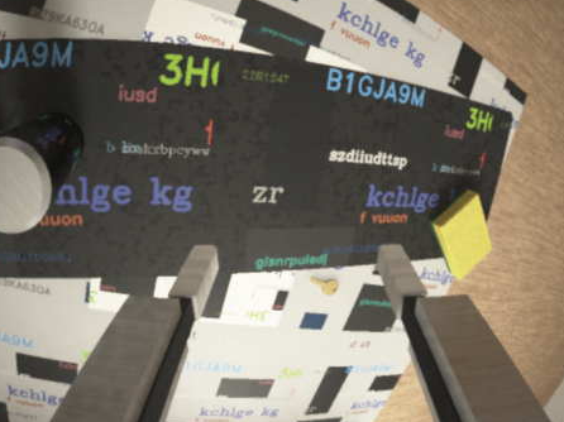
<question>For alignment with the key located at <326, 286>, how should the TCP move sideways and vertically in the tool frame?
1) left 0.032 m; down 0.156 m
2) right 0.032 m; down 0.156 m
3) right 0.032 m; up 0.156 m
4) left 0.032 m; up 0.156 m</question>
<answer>2</answer>
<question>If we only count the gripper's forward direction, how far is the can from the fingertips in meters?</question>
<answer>0.014 m</answer>
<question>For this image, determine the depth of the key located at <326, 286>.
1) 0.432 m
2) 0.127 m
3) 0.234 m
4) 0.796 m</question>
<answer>1</answer>
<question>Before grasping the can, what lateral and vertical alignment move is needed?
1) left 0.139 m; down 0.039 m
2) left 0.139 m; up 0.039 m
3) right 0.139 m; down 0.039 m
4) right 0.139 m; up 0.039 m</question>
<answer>2</answer>
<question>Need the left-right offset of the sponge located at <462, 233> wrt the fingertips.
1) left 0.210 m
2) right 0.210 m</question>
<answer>2</answer>
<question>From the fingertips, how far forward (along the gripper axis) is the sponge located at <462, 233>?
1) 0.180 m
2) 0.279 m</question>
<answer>2</answer>
